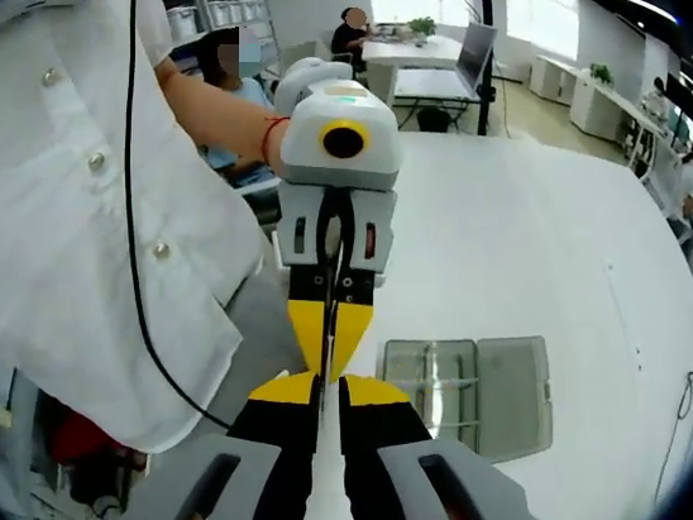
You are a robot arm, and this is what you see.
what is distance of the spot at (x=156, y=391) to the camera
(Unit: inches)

6.0

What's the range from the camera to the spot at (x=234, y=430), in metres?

0.060

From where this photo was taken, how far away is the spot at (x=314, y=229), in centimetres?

16.5

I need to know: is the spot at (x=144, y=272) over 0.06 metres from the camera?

yes

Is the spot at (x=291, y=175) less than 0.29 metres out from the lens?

yes

